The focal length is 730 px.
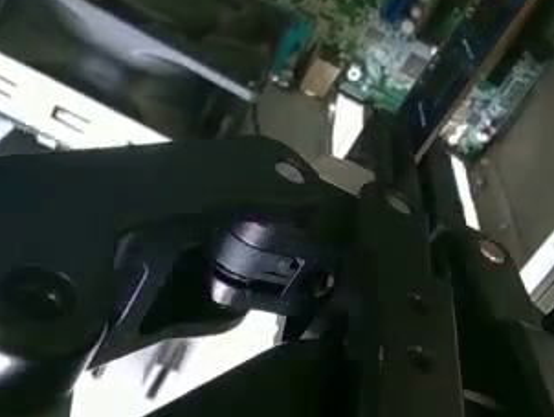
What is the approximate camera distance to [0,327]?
69mm

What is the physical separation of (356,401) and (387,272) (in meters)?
0.02

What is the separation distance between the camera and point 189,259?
0.349ft

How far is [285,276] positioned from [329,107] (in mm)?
241

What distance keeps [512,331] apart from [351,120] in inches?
10.20

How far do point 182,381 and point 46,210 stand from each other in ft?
1.37

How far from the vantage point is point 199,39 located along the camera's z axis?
0.24 m

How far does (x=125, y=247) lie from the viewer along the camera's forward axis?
8.8cm

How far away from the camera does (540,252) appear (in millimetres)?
228

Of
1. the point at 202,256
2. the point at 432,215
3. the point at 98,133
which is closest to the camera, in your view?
the point at 202,256

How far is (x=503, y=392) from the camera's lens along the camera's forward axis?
89mm

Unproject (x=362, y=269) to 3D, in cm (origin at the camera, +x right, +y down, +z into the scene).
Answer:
(1.1, 0.8, 9.5)

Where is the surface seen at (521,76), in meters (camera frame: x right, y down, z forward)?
(0.123, -0.066, 0.350)

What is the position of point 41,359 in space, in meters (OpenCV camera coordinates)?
(-0.021, 0.014, 0.069)

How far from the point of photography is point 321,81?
34.0cm

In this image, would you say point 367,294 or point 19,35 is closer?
point 367,294

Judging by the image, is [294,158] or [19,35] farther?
[19,35]

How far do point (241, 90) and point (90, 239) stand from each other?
14.4cm

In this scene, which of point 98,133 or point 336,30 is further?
point 336,30

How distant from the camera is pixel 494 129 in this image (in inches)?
14.44

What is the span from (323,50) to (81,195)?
27.5 centimetres

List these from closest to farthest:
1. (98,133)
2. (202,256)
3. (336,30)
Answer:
1. (202,256)
2. (98,133)
3. (336,30)

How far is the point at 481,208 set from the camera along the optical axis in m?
0.33
